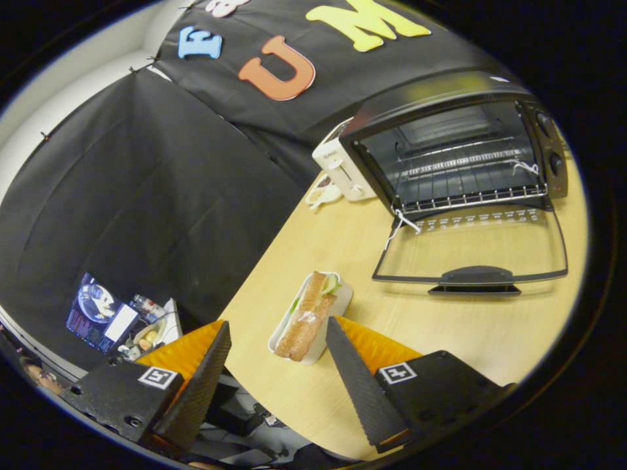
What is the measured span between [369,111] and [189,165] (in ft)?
2.583

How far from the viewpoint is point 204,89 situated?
695mm

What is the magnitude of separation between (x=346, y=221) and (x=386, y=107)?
283 mm

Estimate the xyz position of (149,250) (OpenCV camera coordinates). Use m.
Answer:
(-0.658, 0.066, 0.679)

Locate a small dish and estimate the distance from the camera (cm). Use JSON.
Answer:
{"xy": [322, 192], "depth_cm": 58.5}

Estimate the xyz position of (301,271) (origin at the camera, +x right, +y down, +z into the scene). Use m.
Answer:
(-0.023, 0.083, 0.425)

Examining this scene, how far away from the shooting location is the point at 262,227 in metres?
0.955

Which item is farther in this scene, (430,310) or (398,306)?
(398,306)

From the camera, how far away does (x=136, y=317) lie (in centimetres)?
54.1

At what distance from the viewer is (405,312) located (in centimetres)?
22.2

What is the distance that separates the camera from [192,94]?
2.293 feet

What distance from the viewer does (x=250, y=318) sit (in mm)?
394

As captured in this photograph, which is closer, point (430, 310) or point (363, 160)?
point (430, 310)

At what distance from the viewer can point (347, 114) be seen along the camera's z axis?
61.9 cm

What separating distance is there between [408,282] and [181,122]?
1.054m

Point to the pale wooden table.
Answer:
[461,330]

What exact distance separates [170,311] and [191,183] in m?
0.607

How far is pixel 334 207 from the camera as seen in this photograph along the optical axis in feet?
1.728

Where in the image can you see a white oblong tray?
[338,303]

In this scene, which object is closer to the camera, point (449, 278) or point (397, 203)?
point (449, 278)
